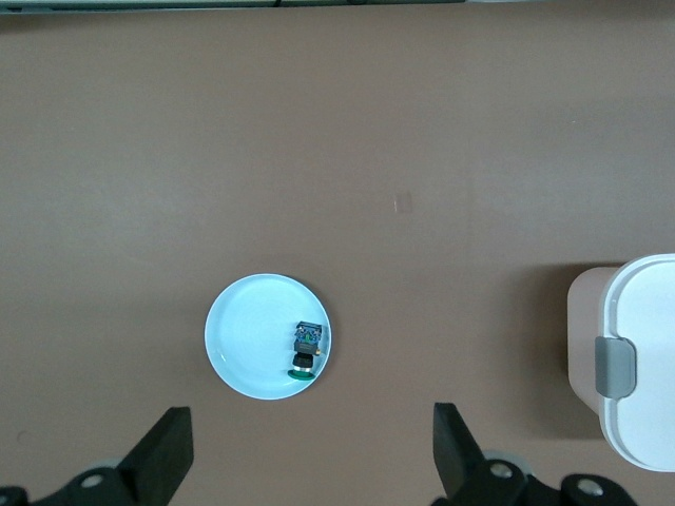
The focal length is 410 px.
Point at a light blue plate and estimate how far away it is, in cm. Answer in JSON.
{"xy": [254, 316], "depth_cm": 60.2}
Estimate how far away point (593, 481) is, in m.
0.10
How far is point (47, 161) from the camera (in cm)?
61.4
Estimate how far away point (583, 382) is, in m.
0.51
